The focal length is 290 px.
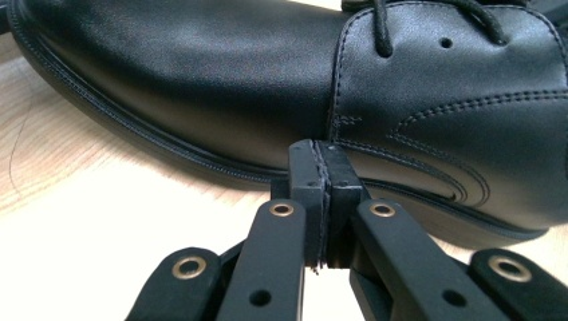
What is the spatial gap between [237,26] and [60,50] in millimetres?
70

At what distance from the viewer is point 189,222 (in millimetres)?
130

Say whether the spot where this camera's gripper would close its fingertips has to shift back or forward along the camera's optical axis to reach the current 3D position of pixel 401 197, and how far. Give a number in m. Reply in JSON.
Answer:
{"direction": "forward", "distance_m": 0.032}

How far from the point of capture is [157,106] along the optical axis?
0.12 meters

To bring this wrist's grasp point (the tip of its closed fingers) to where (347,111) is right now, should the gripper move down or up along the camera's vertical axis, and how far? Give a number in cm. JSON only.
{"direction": "up", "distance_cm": 1.9}

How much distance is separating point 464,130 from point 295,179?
0.07 metres

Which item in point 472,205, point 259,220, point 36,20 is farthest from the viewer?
point 472,205

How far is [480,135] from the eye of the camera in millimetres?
119

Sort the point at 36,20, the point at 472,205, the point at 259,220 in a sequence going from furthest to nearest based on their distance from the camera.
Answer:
the point at 472,205
the point at 36,20
the point at 259,220

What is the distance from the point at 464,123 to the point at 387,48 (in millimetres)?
39

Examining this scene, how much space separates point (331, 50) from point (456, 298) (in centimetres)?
8.4

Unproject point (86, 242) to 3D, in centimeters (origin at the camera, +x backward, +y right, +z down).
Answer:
(-11.4, -7.8, 3.2)

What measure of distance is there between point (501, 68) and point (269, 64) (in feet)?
0.30

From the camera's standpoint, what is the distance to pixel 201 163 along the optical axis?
0.13 meters

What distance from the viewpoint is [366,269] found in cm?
7.4

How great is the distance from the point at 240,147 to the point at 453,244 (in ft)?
0.47

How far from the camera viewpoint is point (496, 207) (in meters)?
0.14

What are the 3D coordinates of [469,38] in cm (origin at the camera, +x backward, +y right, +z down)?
(-10.0, 6.4, -4.2)

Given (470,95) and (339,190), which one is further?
(470,95)

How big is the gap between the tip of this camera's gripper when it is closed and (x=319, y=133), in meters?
0.01

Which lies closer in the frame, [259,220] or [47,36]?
[259,220]

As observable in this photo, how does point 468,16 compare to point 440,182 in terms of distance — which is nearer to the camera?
point 468,16

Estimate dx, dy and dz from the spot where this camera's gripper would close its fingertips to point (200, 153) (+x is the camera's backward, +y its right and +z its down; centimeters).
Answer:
(-2.1, -4.8, -0.5)

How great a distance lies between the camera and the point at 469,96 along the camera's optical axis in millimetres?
109

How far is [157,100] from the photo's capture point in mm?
121

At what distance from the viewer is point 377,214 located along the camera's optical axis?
0.07m

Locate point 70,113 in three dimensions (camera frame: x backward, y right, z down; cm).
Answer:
(-13.3, -9.8, -2.2)
